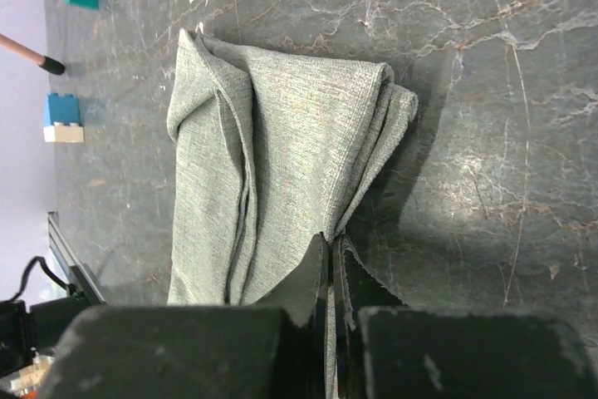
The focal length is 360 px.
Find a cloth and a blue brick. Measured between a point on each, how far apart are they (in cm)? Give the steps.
Cloth: at (287, 122), depth ≈ 17.5 cm
Blue brick: at (60, 104), depth ≈ 45.9 cm
Difference across the image ≈ 34.3 cm
Depth difference = 45.9 − 17.5 = 28.4 cm
Straight-line distance = √(difference across the image² + depth difference²) = √(34.3² + 28.4²) = 44.5 cm
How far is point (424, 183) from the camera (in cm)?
13.6
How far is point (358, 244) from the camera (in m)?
0.161
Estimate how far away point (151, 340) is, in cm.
3.2
